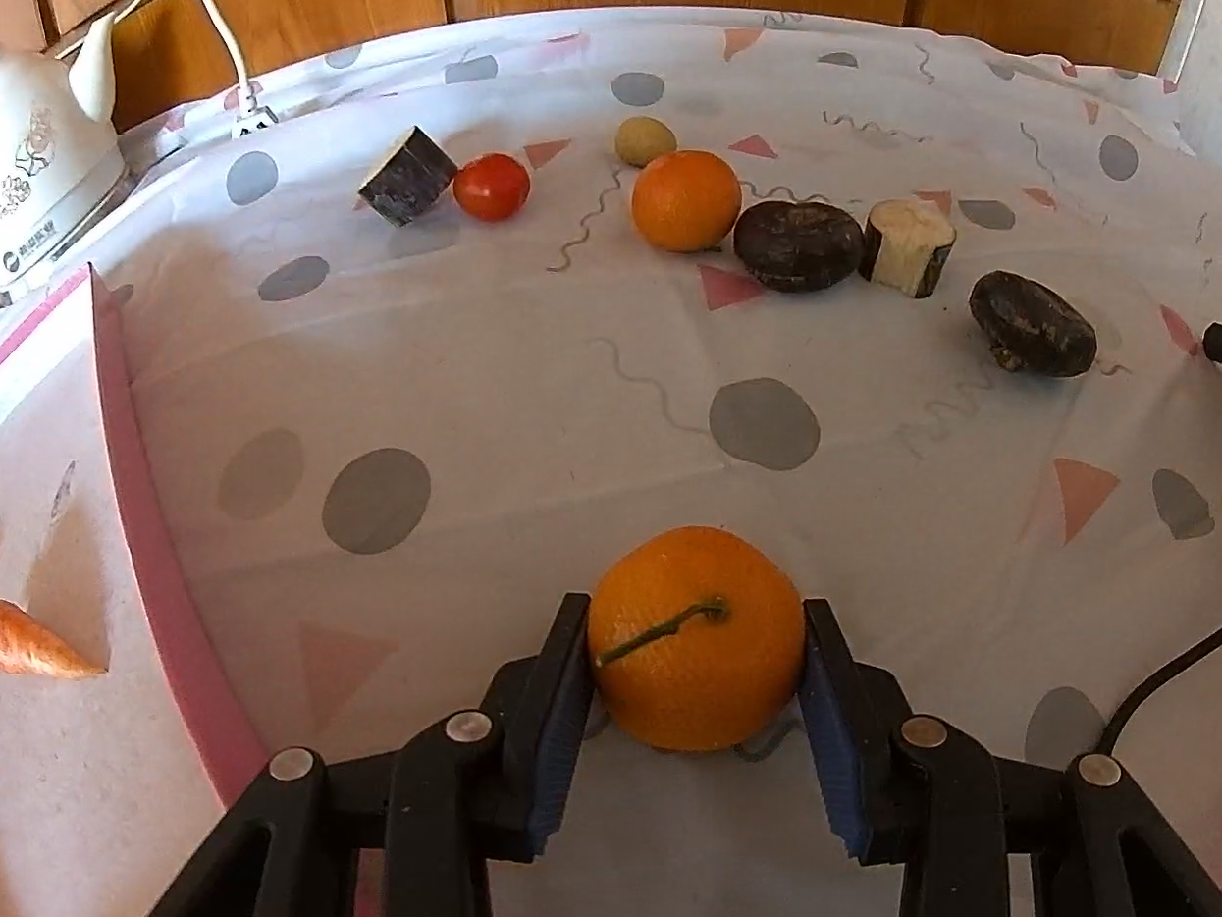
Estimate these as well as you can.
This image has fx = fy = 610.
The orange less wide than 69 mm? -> yes
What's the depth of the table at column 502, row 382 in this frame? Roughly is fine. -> 163 mm
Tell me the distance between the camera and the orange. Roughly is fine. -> 94 mm
